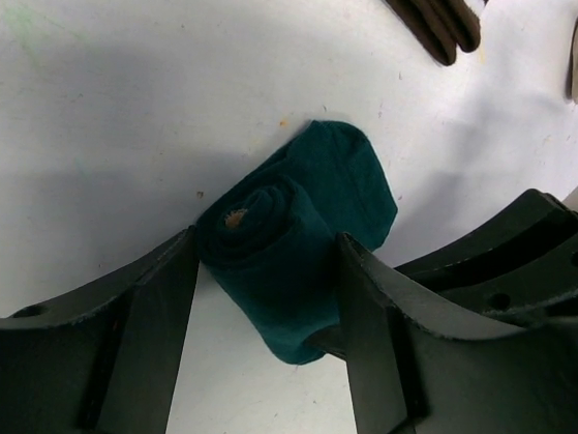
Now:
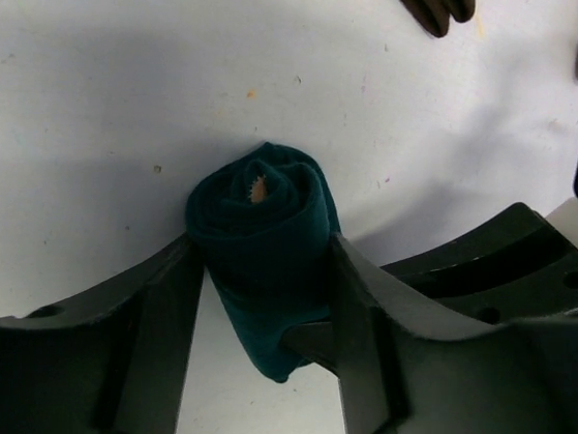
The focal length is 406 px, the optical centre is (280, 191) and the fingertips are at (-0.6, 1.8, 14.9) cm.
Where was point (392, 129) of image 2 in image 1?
[405, 151]
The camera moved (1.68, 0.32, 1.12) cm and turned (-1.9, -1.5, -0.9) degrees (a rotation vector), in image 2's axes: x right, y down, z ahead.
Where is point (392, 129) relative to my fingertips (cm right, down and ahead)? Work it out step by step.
In image 1: (405, 151)
Lens distortion: small
Corrected for the turn = (405, 151) rotated by (1.9, 1.5, 0.9) degrees = (418, 139)
Shift in x = 418 − 392 = 26 px
Pixels from centre = 418 − 280 = 138 px
Depth = (focal length × move right − pixels from centre × move ahead) ÷ shift = (406 × 1.68 − 138 × 1.12) ÷ 26 = (682.08 − 154.56) ÷ 26 = 527.52 ÷ 26 = 20.3 cm
Right of the camera = (x − centre x) × depth ÷ focal length = (392 − 280) × 20.3 ÷ 406 = 5.6 cm
Down from the camera = (y − centre y) × depth ÷ focal length = (129 − 191) × 20.3 ÷ 406 = -3.1 cm
Offset = (right, down, depth) − fingertips = (5.6, -3.1, 20.3) − (-0.6, 1.8, 14.9) = (6.2, -4.9, 5.4) cm
Would closing now pinch that exact spot? no
